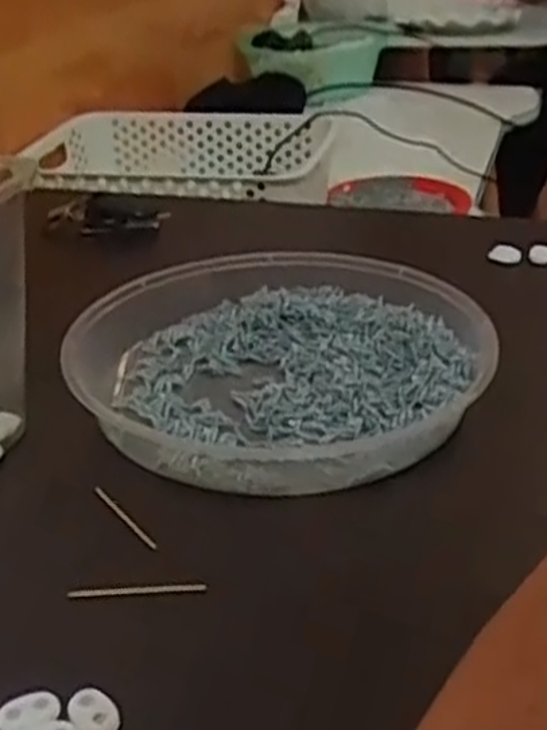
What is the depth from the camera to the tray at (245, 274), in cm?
54.9
